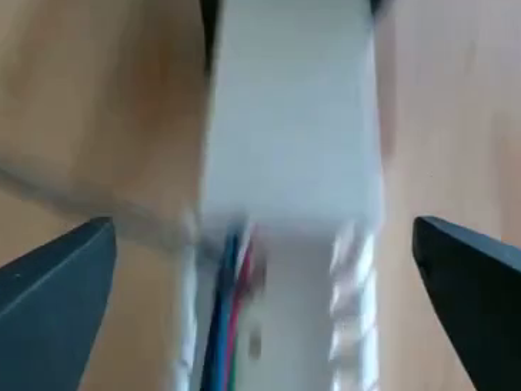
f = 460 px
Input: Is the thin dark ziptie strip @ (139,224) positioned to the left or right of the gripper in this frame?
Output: left
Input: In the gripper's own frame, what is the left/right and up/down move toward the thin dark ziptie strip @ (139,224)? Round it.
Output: 0.04 m left, 0.03 m down
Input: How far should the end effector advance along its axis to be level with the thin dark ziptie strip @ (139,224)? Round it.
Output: roughly 0.06 m
